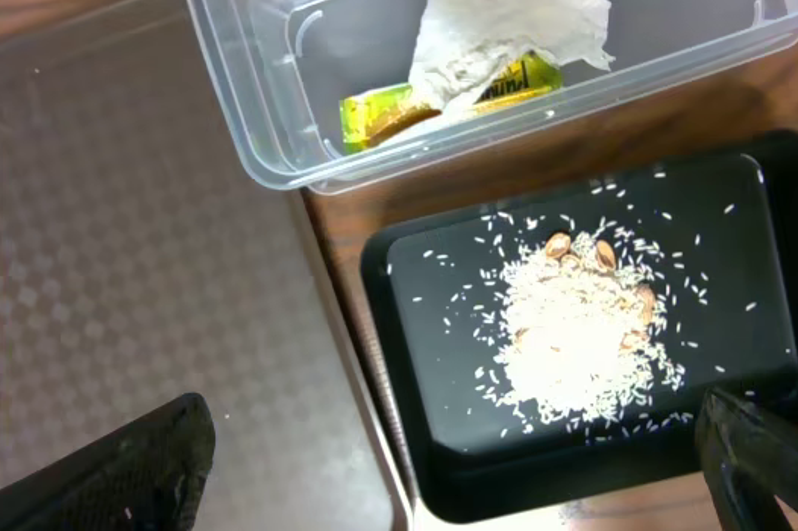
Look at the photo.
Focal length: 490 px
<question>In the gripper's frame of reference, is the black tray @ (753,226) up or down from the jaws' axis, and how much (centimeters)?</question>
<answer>down by 4.4 centimeters</answer>
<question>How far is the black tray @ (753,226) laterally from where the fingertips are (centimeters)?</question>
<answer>right by 19.9 centimeters</answer>
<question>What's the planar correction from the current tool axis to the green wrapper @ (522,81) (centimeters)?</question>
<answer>right by 4.5 centimeters and up by 4.4 centimeters</answer>
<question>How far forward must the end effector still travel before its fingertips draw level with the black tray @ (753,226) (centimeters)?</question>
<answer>around 22.7 centimeters</answer>
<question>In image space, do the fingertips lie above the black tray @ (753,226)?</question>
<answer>no</answer>
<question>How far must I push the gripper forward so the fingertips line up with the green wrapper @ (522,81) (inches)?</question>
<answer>around 9.5 inches</answer>
